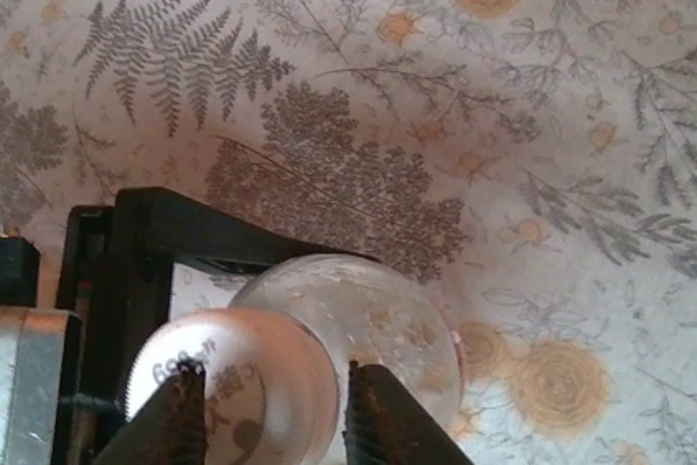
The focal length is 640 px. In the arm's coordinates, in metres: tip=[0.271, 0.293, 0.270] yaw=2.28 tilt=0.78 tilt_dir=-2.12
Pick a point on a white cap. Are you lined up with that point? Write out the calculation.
White cap: at (272, 393)
Spot straight below the gripper: (280, 398)
Error right in the image ≈ -0.001 m
Error up in the image ≈ 0.001 m
Image right, in the arm's axes = (cos(yaw), sin(yaw)) = (cos(2.28), sin(2.28)) = (-0.651, 0.759)
Image up, in the arm's axes = (-sin(yaw), cos(yaw)) = (-0.759, -0.651)
Move = error right * image right + error up * image up = -0.001 * (-0.651, 0.759) + 0.001 * (-0.759, -0.651) = (0.000, -0.001) m
New position = tip + move = (0.271, 0.293) + (0.000, -0.001) = (0.271, 0.292) m
Distance to move = sqrt(0.000^2 + (-0.001)^2) = 0.001 m
Lined up (within 0.02 m)? 0.001 < 0.02, so yes
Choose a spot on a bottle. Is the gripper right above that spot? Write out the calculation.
Bottle: at (275, 352)
Spot straight below the gripper: (280, 398)
Error right in the image ≈ -0.001 m
Error up in the image ≈ 0.006 m
Image right, in the arm's axes = (cos(yaw), sin(yaw)) = (cos(2.28), sin(2.28)) = (-0.651, 0.759)
Image up, in the arm's axes = (-sin(yaw), cos(yaw)) = (-0.759, -0.651)
Move = error right * image right + error up * image up = -0.001 * (-0.651, 0.759) + 0.006 * (-0.759, -0.651) = (-0.004, -0.005) m
New position = tip + move = (0.271, 0.293) + (-0.004, -0.005) = (0.267, 0.288) m
Distance to move = sqrt((-0.004)^2 + (-0.005)^2) = 0.006 m
Lined up (within 0.02 m)? 0.006 < 0.02, so yes
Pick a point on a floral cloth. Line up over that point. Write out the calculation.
Floral cloth: at (452, 30)
Spot straight below the gripper: (280, 398)
Error right in the image ≈ 0.033 m
Error up in the image ≈ 0.185 m
Image right, in the arm's axes = (cos(yaw), sin(yaw)) = (cos(2.28), sin(2.28)) = (-0.651, 0.759)
Image up, in the arm's axes = (-sin(yaw), cos(yaw)) = (-0.759, -0.651)
Move = error right * image right + error up * image up = 0.033 * (-0.651, 0.759) + 0.185 * (-0.759, -0.651) = (-0.162, -0.095) m
New position = tip + move = (0.271, 0.293) + (-0.162, -0.095) = (0.109, 0.198) m
Distance to move = sqrt((-0.162)^2 + (-0.095)^2) = 0.188 m
Already lined up (within 0.02 m)? 0.188 >= 0.02, so no
